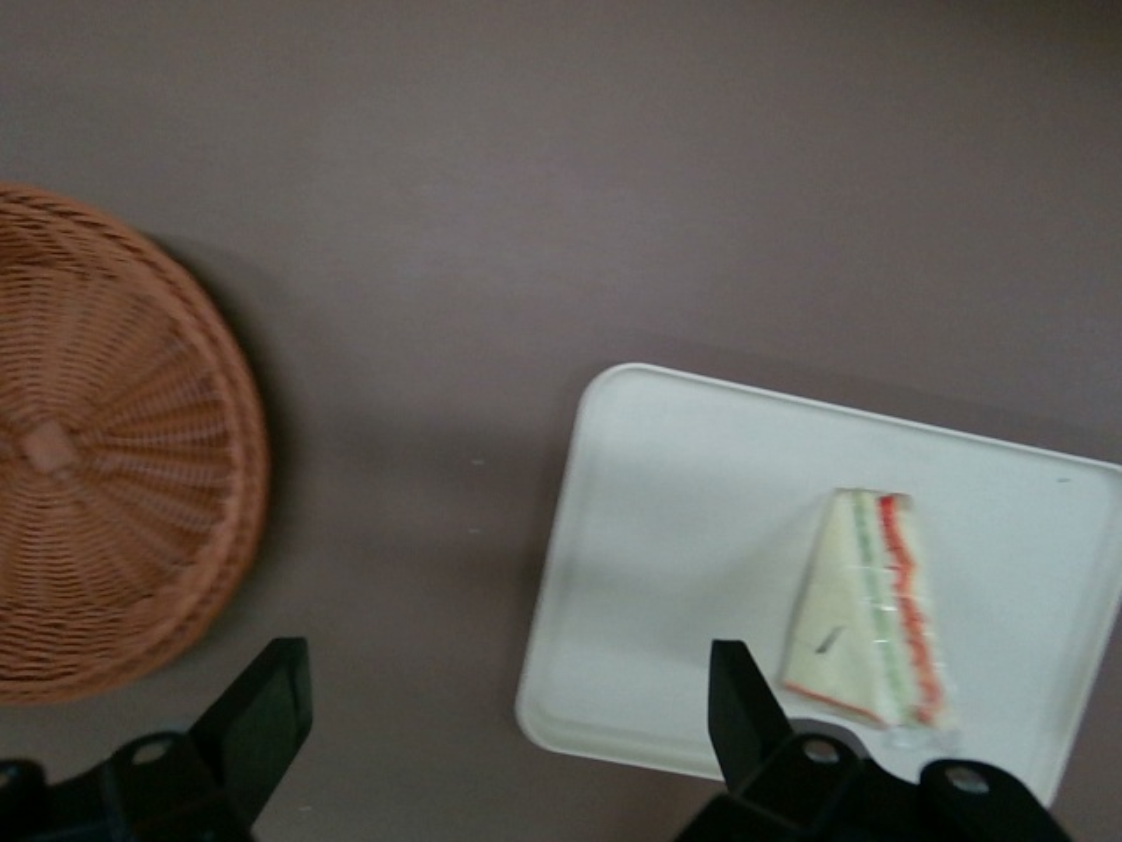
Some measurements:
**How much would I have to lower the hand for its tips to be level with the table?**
273 millimetres

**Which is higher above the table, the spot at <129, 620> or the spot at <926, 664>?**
The spot at <926, 664>

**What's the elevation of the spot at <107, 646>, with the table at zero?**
38 millimetres

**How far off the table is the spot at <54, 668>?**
45 millimetres

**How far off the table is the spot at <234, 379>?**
52 millimetres

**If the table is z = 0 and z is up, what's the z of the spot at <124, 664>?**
58 millimetres

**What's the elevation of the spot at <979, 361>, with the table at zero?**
0 millimetres

